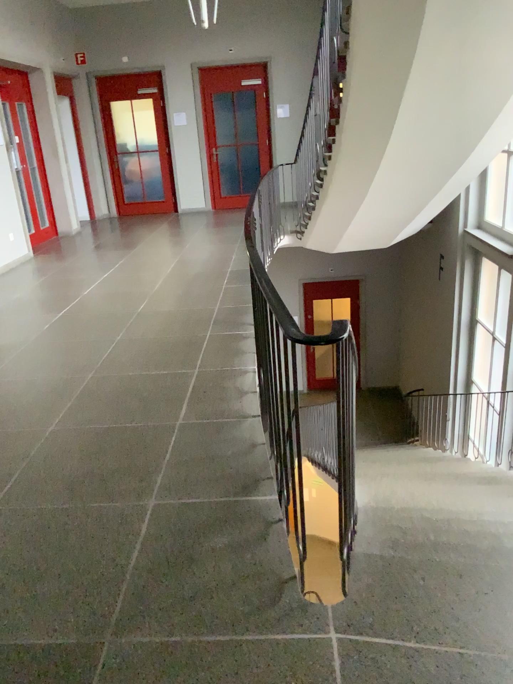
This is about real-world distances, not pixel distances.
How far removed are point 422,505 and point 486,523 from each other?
948mm

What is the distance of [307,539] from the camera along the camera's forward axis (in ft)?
5.91

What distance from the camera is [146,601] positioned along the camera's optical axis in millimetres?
1866

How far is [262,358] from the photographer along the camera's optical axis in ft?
8.21

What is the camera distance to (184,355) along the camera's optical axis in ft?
12.7

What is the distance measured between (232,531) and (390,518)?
0.97m

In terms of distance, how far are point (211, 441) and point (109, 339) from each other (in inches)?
68.7

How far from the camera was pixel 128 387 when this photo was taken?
11.3ft

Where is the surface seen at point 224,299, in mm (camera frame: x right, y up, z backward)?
(-271, 310, -4984)

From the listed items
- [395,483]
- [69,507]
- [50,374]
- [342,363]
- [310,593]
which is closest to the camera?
[342,363]

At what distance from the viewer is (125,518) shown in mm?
2281

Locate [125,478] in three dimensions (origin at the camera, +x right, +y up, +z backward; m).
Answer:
(-0.58, -0.65, -2.55)

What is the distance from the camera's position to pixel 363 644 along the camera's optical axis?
1663 mm

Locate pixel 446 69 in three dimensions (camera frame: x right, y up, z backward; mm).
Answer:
(1247, 1731, -3703)

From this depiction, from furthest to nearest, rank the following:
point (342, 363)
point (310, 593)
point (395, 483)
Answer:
1. point (395, 483)
2. point (310, 593)
3. point (342, 363)

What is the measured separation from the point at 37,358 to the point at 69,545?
2.12 meters

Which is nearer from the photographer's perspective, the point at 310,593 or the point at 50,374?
the point at 310,593

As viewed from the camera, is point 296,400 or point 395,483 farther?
point 395,483

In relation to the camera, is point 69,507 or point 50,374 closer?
point 69,507

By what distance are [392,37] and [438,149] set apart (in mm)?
1454

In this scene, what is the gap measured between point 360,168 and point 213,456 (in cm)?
327

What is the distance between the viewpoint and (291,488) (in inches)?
68.7

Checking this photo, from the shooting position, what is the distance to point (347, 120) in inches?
176
